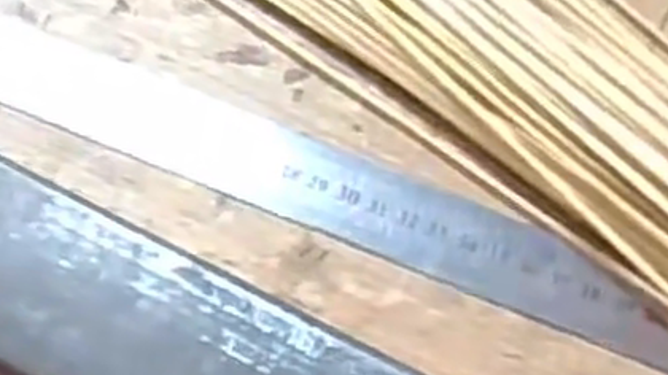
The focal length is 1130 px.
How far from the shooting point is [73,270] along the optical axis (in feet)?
1.101

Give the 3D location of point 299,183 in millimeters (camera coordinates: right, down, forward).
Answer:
(-11, -1, 358)

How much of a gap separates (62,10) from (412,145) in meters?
0.126

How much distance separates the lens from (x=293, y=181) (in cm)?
35.7

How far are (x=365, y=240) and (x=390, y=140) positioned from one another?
0.036 m

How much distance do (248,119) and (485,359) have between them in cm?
10.8

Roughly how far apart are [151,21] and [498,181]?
5.00 inches

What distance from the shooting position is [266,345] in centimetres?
33.0

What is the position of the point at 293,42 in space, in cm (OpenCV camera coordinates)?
(-1.4, -4.8, 37.8)

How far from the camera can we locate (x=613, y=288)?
347 millimetres

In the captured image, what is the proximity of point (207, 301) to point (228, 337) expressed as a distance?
1.3cm

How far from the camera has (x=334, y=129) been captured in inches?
14.44

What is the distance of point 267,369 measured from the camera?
0.326m

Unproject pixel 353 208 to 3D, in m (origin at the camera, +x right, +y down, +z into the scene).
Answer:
(0.006, 0.007, 0.355)

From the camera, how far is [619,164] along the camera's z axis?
358mm

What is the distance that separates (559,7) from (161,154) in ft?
0.472

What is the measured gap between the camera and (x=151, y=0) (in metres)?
0.382

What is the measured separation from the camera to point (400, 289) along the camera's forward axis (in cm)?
34.5
